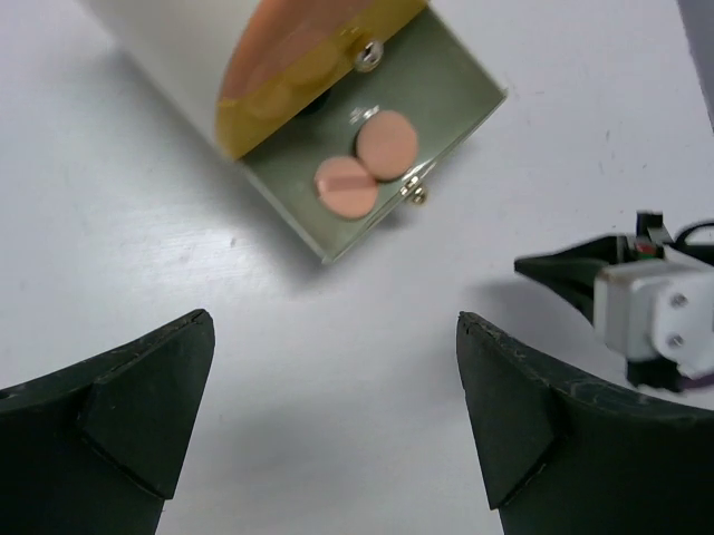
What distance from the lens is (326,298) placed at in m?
0.404

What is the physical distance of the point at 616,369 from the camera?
47.2cm

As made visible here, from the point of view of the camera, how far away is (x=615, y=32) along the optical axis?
0.528m

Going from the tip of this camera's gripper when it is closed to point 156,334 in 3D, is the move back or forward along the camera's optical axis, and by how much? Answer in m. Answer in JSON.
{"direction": "back", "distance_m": 0.033}

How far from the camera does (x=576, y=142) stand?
495 millimetres

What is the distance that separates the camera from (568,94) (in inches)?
19.69

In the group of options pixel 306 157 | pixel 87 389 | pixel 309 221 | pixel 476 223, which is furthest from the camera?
pixel 476 223

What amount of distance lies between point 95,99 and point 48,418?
0.389 m

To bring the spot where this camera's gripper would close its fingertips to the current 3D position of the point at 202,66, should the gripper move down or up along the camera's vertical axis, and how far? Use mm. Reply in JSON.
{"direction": "up", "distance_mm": 116}

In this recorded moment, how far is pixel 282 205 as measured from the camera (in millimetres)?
365

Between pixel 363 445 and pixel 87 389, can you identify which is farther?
pixel 363 445

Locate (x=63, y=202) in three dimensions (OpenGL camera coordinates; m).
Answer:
(-0.237, 0.058, -0.359)

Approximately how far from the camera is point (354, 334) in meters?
0.407

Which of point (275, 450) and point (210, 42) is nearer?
point (210, 42)

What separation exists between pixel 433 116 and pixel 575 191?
19.9cm

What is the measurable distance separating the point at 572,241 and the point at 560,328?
0.319 feet

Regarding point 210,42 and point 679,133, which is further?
point 679,133

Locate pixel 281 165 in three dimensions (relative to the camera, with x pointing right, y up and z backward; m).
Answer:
(-0.058, 0.092, -0.378)

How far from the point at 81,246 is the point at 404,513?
0.366m

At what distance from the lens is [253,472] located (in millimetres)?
372

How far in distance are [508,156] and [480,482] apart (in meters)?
0.334

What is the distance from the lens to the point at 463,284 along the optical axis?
440 mm

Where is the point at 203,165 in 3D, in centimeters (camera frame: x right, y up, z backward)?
(-13.0, 9.5, -39.0)

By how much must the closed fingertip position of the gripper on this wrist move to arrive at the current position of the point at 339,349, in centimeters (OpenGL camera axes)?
(-0.3, -5.4, -25.2)

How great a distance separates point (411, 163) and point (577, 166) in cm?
22.4

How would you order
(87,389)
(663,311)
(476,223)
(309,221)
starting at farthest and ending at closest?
(476,223) → (309,221) → (663,311) → (87,389)

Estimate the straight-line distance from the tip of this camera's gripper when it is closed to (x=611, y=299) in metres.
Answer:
0.151
